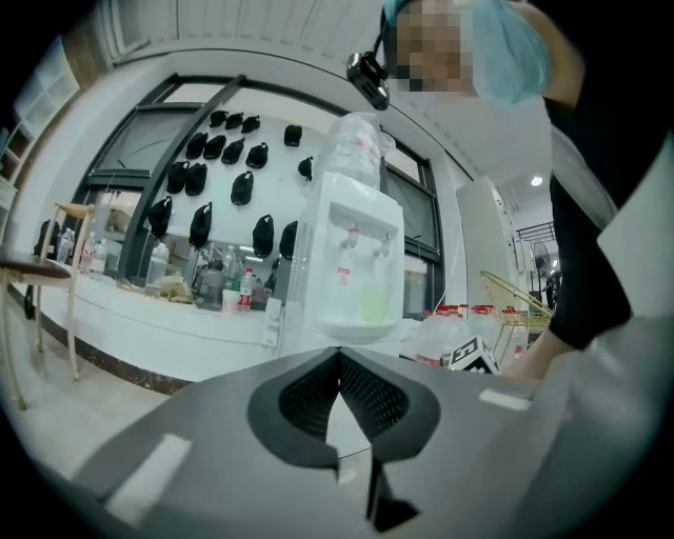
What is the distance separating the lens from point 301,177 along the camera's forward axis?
1.10 meters

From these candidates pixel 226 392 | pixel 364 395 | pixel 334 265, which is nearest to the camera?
pixel 226 392

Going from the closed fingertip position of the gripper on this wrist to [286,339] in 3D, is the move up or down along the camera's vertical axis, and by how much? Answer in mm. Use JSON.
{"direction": "down", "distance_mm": 178}

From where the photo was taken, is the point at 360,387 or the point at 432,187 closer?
the point at 360,387

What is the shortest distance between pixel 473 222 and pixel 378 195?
153.0cm

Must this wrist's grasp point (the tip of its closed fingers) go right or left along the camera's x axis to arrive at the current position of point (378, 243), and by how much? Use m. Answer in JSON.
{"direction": "right", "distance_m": 0.123}

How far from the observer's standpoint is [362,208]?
41.7 centimetres

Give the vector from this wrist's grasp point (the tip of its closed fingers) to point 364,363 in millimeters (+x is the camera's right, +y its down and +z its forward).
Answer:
(9, 3, -26)

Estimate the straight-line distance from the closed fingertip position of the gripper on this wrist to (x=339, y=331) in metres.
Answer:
0.24

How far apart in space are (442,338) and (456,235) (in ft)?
4.31

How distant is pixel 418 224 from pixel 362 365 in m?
1.74

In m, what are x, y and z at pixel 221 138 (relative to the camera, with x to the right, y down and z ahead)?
(-0.860, -0.977, 0.831)

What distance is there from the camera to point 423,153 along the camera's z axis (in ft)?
5.92

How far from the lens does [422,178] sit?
1888mm

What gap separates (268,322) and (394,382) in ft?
1.88

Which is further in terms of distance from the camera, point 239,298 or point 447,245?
point 447,245

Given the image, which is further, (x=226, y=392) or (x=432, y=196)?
(x=432, y=196)

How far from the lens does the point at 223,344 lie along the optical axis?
1.609 feet

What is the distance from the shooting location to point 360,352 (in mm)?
100

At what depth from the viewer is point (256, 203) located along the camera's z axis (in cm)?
94.8

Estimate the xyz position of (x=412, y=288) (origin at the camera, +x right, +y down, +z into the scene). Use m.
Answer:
(0.762, 0.211, 1.486)

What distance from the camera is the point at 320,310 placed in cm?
35.1

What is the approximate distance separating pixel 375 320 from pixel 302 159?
1.31m

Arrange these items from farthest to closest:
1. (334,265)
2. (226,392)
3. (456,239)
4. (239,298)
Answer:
1. (456,239)
2. (239,298)
3. (334,265)
4. (226,392)

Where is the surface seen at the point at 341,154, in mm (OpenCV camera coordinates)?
(21, -413, 501)

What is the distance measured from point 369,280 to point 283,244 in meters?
0.69

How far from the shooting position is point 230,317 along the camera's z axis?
1.730ft
